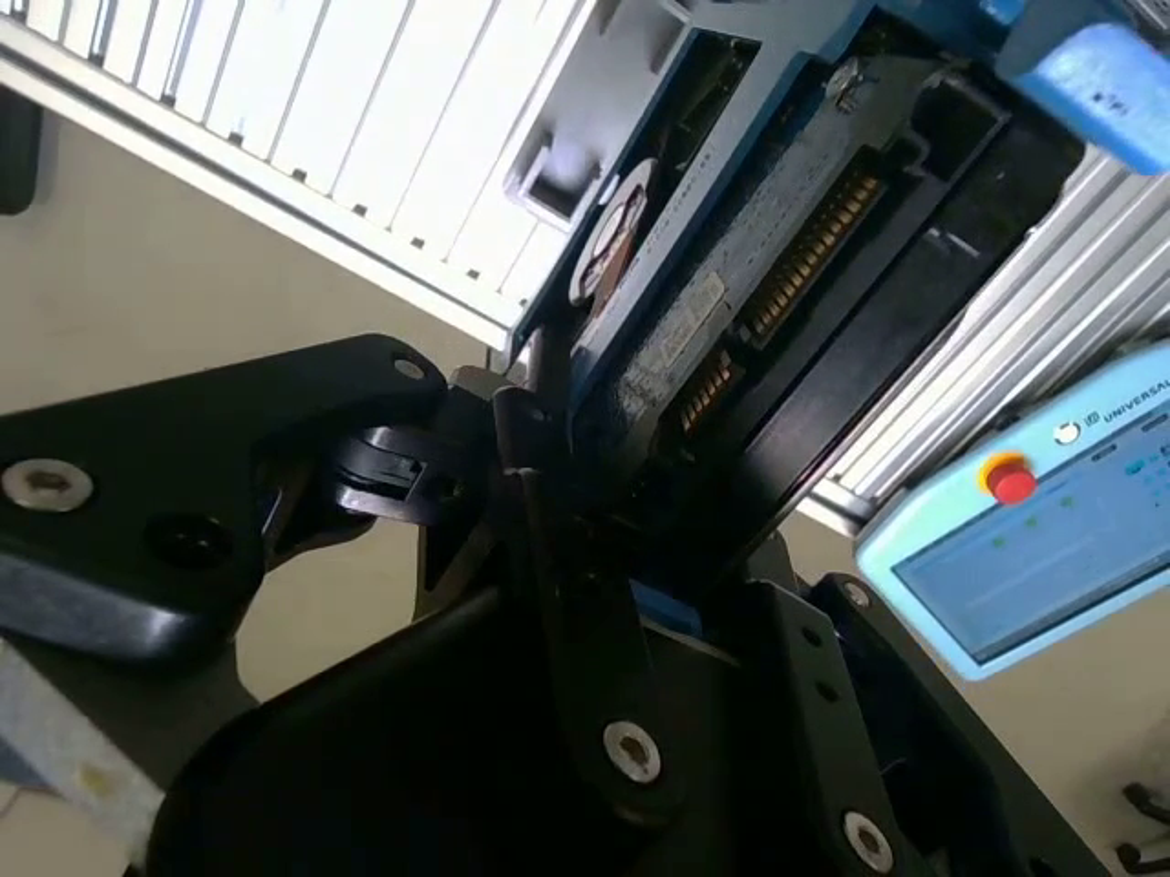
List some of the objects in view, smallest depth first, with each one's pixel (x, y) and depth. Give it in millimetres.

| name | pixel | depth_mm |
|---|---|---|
| blue plastic device | [1090, 64] | 72 |
| blue plastic device | [988, 583] | 573 |

